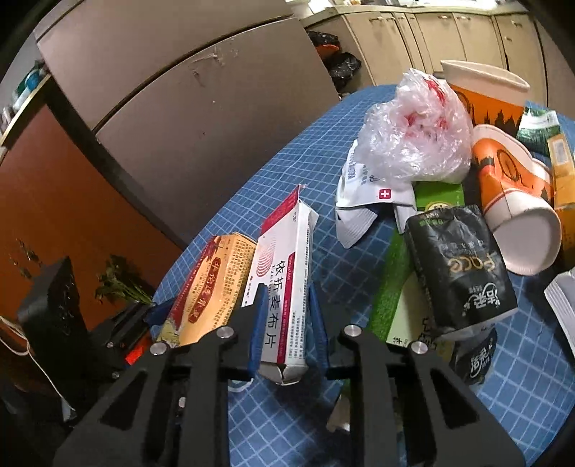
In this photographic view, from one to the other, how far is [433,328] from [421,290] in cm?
2.2

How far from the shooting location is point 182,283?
9.40 inches

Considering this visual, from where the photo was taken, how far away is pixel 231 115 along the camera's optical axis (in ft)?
1.30

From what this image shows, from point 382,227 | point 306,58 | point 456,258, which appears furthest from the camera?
point 306,58

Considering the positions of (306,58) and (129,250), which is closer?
(306,58)

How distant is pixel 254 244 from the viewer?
181 mm

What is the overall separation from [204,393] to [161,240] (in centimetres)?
72.2

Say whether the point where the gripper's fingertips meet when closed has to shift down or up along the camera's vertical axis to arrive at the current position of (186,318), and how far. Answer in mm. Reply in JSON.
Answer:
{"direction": "down", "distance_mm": 32}

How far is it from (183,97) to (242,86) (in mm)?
129

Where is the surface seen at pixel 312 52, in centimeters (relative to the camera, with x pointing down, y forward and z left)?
(-50.5, 44.4, -6.3)

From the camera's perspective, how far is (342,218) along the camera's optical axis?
142mm

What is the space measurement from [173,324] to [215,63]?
45.8 centimetres

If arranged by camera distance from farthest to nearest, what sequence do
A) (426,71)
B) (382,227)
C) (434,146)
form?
1. (426,71)
2. (382,227)
3. (434,146)

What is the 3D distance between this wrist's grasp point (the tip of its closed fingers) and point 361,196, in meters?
0.08

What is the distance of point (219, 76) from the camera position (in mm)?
341

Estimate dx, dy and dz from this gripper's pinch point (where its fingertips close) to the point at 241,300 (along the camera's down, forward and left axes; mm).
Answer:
(11, 28, 37)

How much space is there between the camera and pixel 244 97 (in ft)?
1.30

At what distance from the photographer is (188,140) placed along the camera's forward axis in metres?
0.36

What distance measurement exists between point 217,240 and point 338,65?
92.5 centimetres

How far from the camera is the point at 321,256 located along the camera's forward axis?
0.16 metres

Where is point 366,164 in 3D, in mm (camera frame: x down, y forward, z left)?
(-46, 128, -48)

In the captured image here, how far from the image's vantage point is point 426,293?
0.08 meters

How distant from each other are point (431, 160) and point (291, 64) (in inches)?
20.09

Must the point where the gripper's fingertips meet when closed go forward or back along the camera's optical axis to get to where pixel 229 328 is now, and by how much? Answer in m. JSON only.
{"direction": "back", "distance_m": 0.050}

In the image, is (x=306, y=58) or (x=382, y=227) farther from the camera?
(x=306, y=58)

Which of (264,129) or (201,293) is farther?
(264,129)

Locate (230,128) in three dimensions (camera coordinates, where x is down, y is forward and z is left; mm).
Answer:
(-225, 406, 123)
